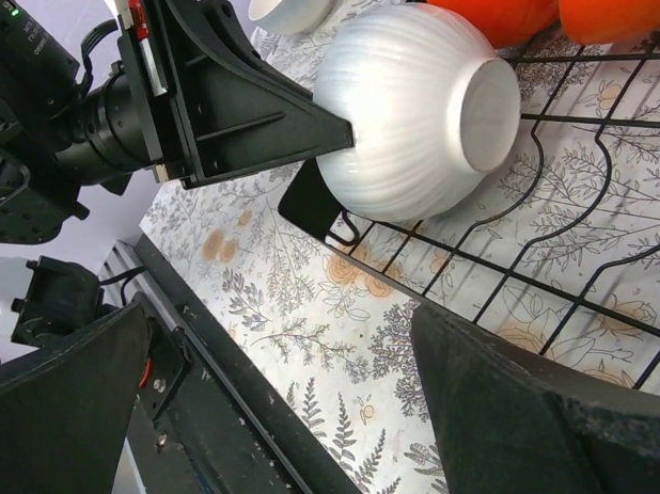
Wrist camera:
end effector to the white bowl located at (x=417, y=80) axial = 11.5 centimetres
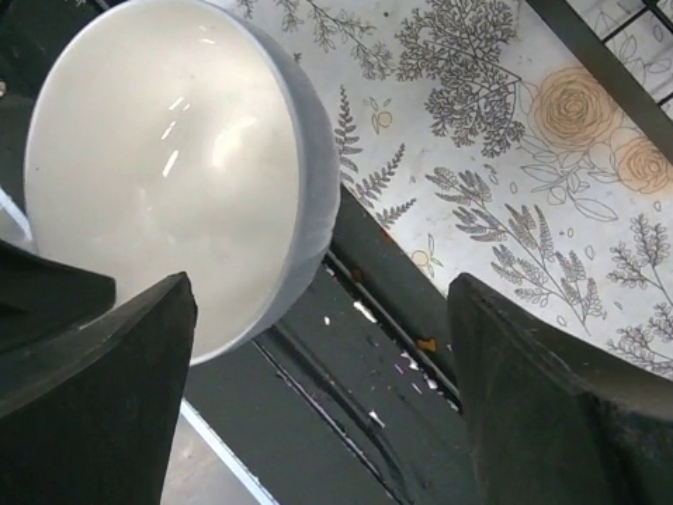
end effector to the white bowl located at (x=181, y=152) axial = 8.8 centimetres
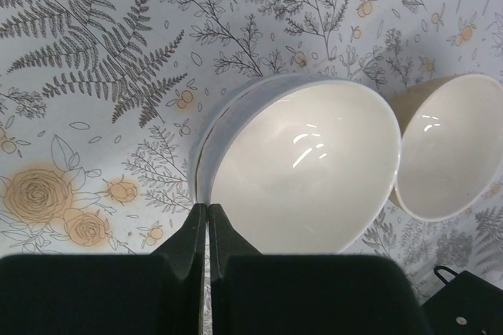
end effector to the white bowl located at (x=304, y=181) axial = 3.8 centimetres
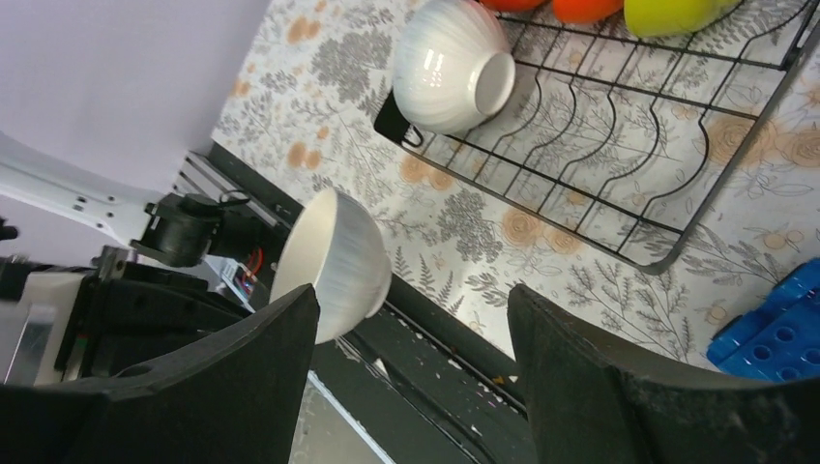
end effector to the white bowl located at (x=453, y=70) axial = 23.1 centimetres
